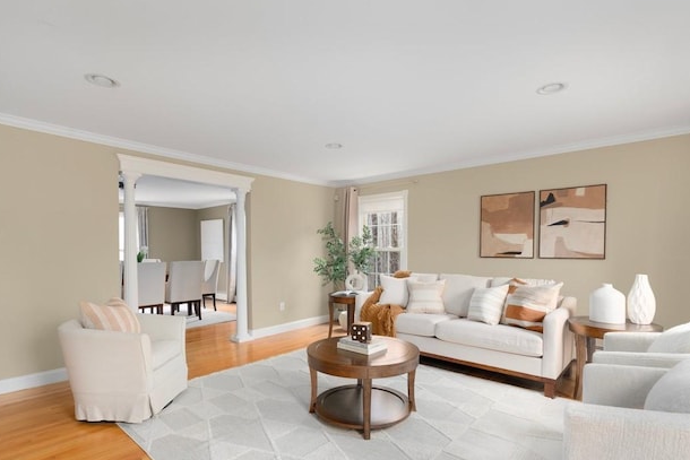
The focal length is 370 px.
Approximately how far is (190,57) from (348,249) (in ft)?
13.8

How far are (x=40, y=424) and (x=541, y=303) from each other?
4.12 m

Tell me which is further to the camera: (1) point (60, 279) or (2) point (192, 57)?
(1) point (60, 279)

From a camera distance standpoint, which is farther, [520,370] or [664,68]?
[520,370]

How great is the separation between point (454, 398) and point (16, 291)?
3.88 meters

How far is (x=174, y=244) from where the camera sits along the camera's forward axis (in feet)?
31.3

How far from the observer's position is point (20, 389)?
10.7ft

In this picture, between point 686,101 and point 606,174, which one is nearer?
point 686,101

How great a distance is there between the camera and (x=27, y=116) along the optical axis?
322 cm

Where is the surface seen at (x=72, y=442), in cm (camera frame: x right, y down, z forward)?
(-177, 138, 240)

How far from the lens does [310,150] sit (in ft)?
14.2

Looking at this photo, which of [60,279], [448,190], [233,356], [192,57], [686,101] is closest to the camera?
[192,57]

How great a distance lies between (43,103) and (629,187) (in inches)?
212

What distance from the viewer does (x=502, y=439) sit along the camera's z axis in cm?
238

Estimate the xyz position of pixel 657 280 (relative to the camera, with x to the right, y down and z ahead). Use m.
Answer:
(3.09, 0.50, 3.66)

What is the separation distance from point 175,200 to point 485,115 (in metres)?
7.51

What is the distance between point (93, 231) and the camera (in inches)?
146

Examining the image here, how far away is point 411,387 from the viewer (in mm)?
2760

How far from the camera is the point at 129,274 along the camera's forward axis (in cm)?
392

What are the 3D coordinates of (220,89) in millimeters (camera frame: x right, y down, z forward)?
(-900, -1009, 2663)

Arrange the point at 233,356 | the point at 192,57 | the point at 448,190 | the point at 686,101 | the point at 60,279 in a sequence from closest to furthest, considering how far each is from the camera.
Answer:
the point at 192,57, the point at 686,101, the point at 60,279, the point at 233,356, the point at 448,190

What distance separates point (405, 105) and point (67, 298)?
11.8ft

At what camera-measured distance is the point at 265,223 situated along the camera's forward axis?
529cm
